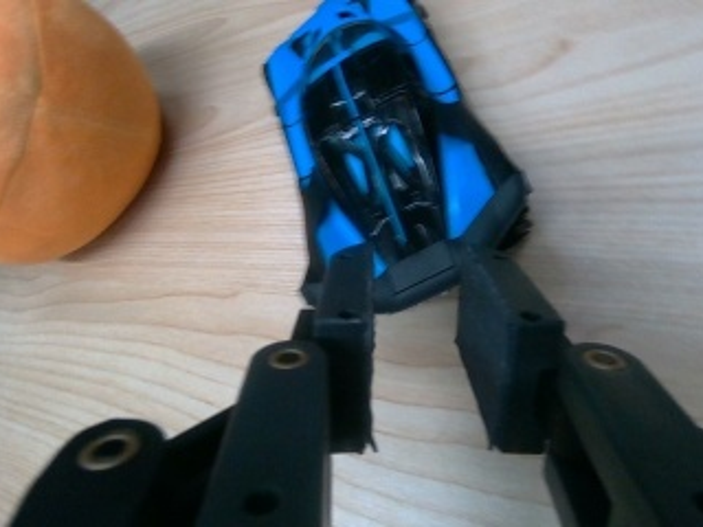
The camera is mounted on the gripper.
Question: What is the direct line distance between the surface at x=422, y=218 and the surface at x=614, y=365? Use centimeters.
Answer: The distance is about 7.0 cm.

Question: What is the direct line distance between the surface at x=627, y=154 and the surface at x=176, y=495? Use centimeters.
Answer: The distance is about 14.1 cm.

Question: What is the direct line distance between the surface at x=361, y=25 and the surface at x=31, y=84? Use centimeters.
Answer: The distance is about 12.5 cm.

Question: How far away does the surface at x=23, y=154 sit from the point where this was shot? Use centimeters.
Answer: Maybe 18.6 cm.

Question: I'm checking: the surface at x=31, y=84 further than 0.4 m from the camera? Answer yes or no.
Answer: No

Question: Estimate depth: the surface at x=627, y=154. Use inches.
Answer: The surface at x=627, y=154 sits about 5.3 in away.

